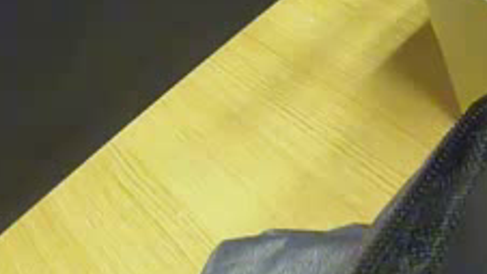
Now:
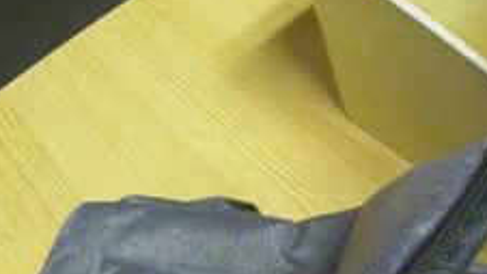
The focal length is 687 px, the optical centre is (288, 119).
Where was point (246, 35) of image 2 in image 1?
[360, 61]
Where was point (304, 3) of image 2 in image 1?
[416, 24]
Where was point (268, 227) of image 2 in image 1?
hidden
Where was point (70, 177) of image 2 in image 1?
[198, 215]
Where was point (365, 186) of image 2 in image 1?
out of view
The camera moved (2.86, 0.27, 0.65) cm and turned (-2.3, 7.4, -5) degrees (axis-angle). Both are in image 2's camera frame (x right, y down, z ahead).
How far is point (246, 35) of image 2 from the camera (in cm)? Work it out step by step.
Same point in image 1: (360, 61)
Lens distortion: too large to triangulate
Depth ≈ 59.2 cm
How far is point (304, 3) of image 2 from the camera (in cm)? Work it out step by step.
Same point in image 1: (416, 24)
Lens distortion: too large to triangulate
Depth ≈ 60.4 cm
